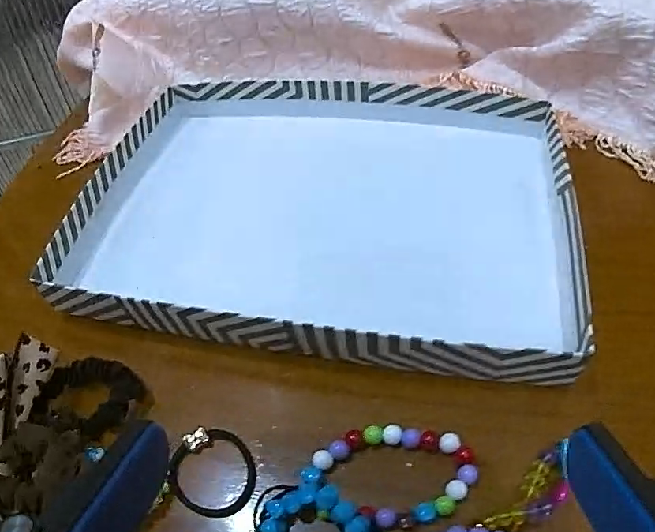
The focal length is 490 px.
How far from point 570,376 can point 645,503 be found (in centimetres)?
16.2

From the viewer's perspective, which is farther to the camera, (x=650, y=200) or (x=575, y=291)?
(x=650, y=200)

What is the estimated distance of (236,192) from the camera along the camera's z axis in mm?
352

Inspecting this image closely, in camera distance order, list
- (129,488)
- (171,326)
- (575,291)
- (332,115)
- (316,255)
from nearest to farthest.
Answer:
1. (129,488)
2. (575,291)
3. (171,326)
4. (316,255)
5. (332,115)

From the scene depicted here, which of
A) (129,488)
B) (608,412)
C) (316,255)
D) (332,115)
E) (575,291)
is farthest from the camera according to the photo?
(332,115)

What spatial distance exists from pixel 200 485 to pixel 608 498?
19.6cm

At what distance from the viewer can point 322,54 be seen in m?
0.440

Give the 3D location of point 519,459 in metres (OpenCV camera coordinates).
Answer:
(0.092, 0.094, 0.207)

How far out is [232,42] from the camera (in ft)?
1.424

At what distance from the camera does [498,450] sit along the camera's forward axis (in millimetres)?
212

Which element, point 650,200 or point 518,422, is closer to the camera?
point 518,422

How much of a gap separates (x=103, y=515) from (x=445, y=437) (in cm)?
17.1

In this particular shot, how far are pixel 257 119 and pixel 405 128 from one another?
13.0cm

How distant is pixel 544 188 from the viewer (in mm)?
322

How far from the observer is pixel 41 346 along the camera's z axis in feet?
0.779

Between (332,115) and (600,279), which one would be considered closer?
(600,279)

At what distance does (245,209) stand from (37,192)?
24.2cm

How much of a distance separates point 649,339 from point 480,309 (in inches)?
4.24

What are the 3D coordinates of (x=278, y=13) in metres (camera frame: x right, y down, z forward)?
(-0.049, -0.232, 0.401)

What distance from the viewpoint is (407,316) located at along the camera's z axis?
0.876 feet

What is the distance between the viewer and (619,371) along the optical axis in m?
0.227

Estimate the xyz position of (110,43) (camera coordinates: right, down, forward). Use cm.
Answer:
(-22.0, -22.3, 41.3)

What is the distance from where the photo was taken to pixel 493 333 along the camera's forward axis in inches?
9.99
